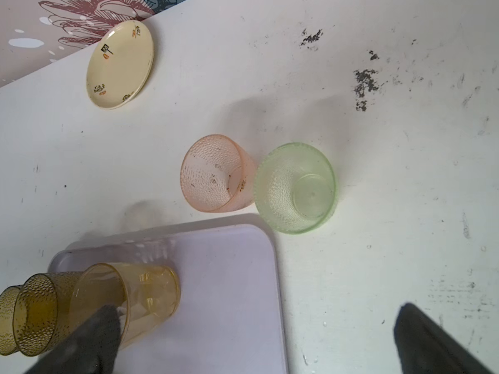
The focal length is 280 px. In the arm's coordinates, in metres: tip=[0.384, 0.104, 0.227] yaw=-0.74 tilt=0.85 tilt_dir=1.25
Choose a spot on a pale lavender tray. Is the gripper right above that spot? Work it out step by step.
Pale lavender tray: at (210, 362)
Going straight down, the gripper lands at: (348, 273)
Offset right in the picture ≈ -0.157 m
Offset up in the picture ≈ -0.092 m
Picture right, in the arm's axes = (cos(yaw), sin(yaw)) = (cos(-0.74), sin(-0.74)) = (0.738, -0.674)
Picture up, in the arm's axes = (-sin(yaw), cos(yaw)) = (0.674, 0.738)
Move = offset right × picture right + offset up × picture up = -0.157 × (0.738, -0.674) + (-0.092) × (0.674, 0.738) = (-0.178, 0.038) m
Goal = tip + move = (0.384, 0.104) + (-0.178, 0.038) = (0.206, 0.142) m
Distance to move = √((-0.178)² + 0.038²) = 0.182 m
Lined up (within 0.02 m)? 0.182 ≥ 0.02, so no
